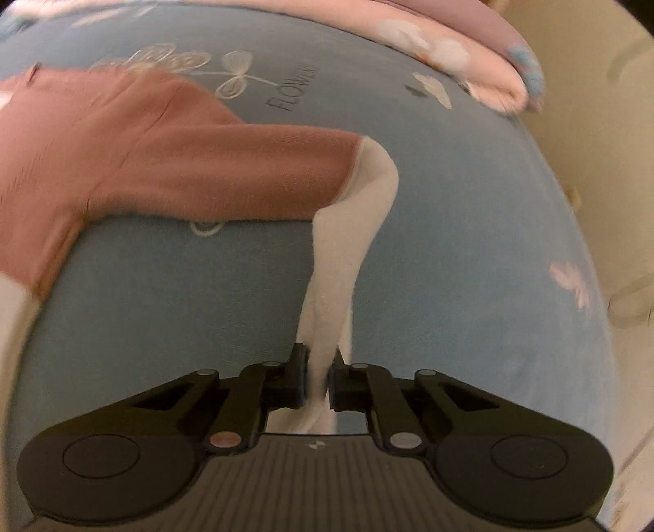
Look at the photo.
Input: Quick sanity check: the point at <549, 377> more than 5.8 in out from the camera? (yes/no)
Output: yes
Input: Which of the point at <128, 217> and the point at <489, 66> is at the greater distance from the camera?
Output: point at <489, 66>
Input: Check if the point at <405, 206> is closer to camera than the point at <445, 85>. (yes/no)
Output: yes
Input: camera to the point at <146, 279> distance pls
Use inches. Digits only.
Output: 6.4
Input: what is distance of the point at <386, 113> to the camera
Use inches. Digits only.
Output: 12.6
